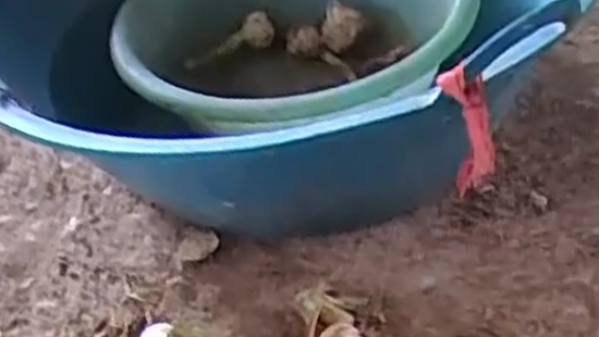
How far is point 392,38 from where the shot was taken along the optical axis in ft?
2.617

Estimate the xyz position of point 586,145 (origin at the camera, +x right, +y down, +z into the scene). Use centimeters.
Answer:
(24.0, -1.9, 70.5)

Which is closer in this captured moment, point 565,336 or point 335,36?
point 565,336

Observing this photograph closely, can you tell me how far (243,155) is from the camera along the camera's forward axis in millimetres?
510

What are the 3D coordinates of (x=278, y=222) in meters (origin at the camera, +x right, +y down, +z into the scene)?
(-0.016, 0.040, 0.635)

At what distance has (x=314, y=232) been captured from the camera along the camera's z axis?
654mm

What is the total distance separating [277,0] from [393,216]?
30.2 centimetres

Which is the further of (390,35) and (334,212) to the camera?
(390,35)

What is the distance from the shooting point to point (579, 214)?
65.2 centimetres

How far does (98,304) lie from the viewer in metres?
0.644

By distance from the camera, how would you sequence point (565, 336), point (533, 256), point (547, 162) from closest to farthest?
point (565, 336)
point (533, 256)
point (547, 162)

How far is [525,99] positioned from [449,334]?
25.2cm

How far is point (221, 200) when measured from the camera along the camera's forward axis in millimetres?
599

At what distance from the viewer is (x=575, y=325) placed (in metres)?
0.575

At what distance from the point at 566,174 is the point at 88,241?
38.9cm

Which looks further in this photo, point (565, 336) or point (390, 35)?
point (390, 35)

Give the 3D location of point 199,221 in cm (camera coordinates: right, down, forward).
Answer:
(-7.7, 4.1, 66.8)

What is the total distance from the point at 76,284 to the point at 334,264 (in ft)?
0.651

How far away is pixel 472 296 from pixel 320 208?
0.125 meters

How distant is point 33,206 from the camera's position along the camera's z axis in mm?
743

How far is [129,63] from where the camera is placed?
68.3cm

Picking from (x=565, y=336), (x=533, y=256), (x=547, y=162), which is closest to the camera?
(x=565, y=336)

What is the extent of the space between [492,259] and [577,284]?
0.206 ft
